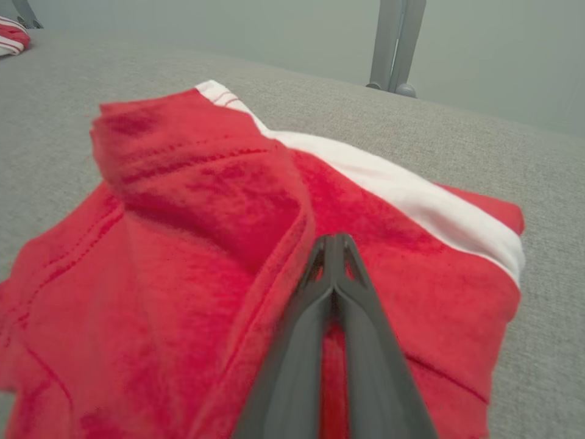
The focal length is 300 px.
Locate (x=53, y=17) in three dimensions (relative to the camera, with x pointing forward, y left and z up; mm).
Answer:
(733, 572, 483)

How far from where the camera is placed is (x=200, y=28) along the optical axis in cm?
59.5

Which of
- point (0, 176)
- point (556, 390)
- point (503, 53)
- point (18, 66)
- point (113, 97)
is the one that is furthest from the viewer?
point (503, 53)

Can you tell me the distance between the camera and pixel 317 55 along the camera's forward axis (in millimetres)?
532

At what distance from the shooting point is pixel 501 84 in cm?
44.3

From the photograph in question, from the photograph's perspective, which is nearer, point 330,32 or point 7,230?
point 7,230

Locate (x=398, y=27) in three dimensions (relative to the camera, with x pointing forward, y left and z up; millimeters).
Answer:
(454, -167, 305)

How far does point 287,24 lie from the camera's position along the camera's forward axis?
0.520 metres

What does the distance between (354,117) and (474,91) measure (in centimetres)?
37.5

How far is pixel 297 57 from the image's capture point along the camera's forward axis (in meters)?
0.552

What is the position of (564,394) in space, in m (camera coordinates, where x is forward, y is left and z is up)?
(0.104, -0.106, -0.069)

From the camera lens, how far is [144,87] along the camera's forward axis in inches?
10.48

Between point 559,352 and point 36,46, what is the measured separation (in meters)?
0.529

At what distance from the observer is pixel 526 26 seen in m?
0.381

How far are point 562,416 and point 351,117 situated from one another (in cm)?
21.0

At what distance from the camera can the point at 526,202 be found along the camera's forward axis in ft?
0.548

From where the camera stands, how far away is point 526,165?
19.2 cm

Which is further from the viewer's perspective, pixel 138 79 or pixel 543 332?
pixel 138 79

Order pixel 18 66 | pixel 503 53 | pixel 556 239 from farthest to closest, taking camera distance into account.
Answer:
pixel 503 53 > pixel 18 66 > pixel 556 239

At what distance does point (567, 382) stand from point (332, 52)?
21.60 inches

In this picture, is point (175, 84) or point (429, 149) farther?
point (175, 84)

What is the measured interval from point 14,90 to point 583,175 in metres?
0.462

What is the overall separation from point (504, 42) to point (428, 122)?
0.329m
